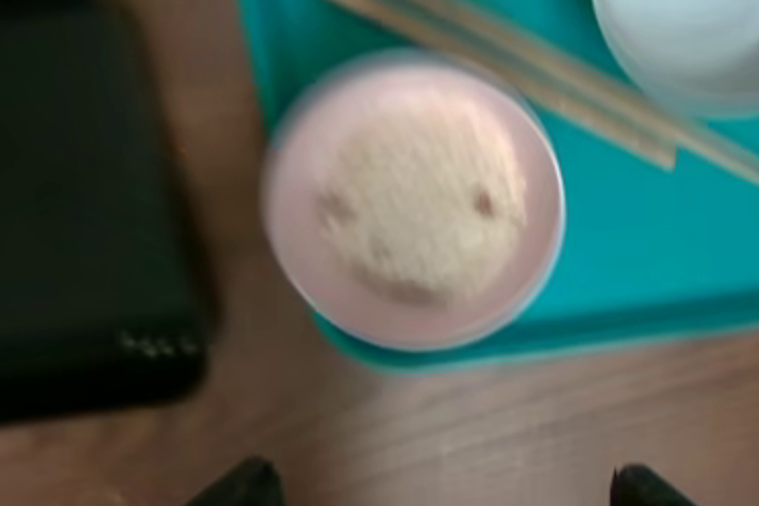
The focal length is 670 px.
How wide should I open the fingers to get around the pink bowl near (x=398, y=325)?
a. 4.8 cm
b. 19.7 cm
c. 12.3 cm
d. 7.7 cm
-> c.
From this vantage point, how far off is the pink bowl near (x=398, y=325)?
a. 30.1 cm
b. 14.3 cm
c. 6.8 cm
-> a.
